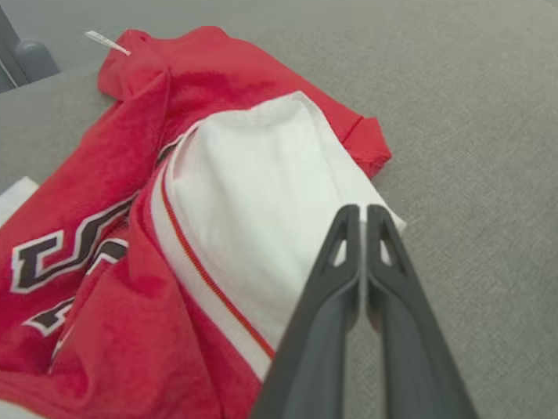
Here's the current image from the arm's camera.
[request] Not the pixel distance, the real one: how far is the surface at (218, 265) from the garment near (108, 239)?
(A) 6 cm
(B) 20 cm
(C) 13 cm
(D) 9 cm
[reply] (D) 9 cm
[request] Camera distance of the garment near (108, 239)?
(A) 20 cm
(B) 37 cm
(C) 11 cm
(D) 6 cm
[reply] (A) 20 cm
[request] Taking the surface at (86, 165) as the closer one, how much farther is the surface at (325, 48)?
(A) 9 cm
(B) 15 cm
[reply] (B) 15 cm
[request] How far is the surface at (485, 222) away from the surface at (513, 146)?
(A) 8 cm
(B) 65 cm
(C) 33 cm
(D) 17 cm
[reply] (A) 8 cm
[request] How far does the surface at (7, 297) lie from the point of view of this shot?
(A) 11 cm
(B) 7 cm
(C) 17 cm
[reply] (C) 17 cm
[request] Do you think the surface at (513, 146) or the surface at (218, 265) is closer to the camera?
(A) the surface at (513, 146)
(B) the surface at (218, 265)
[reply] (B) the surface at (218, 265)
